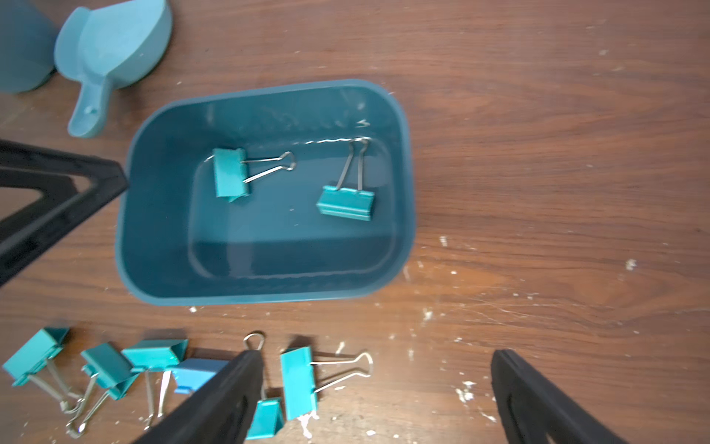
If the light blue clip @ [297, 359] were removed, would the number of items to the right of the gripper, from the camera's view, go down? no
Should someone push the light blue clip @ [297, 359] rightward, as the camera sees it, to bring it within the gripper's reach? yes
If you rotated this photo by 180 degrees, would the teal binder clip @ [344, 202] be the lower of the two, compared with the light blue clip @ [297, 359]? yes
